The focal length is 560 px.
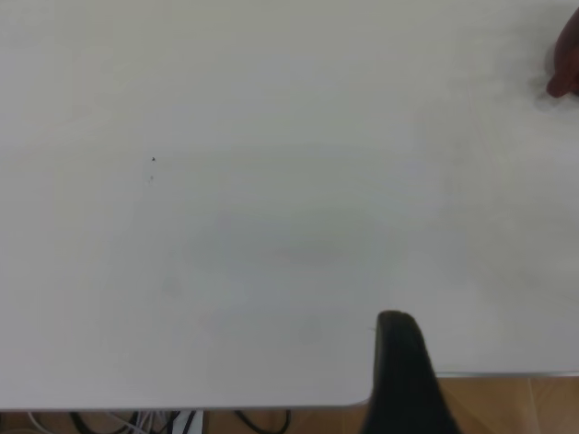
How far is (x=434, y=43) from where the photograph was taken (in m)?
0.608

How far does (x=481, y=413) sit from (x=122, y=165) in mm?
1178

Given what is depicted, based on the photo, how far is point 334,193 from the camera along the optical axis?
1.748 ft

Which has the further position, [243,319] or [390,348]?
[243,319]

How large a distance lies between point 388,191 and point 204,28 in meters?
0.279

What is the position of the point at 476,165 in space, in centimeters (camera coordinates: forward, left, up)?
(54.1, -17.9, 5.0)

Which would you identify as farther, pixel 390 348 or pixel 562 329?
pixel 562 329

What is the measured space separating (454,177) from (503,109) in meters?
0.096

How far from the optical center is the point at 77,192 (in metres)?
0.542

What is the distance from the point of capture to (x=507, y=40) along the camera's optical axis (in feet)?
1.989

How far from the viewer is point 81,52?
617 millimetres

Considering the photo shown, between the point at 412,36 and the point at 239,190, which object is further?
the point at 412,36

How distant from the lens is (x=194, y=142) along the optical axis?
563 millimetres

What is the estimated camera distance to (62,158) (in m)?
0.559

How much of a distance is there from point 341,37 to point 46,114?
1.046 ft

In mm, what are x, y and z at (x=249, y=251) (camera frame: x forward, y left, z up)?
(510, 36, -31)

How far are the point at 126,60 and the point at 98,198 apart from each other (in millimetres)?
167

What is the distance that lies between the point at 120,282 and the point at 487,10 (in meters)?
0.481

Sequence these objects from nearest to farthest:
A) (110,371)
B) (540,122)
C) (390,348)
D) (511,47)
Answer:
(390,348), (110,371), (540,122), (511,47)

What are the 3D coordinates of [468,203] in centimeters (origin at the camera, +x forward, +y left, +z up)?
(52.4, -16.7, 1.2)

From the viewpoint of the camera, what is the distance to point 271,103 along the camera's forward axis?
580 millimetres

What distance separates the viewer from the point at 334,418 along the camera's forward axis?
1395 millimetres

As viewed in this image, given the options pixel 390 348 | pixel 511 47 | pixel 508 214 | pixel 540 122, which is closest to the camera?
pixel 390 348
